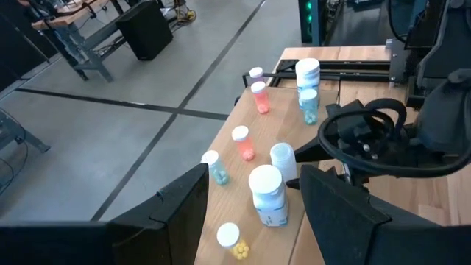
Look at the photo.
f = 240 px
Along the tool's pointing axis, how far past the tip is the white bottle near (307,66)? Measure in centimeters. 31.4
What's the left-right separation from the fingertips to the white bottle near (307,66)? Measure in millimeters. 107 to the right
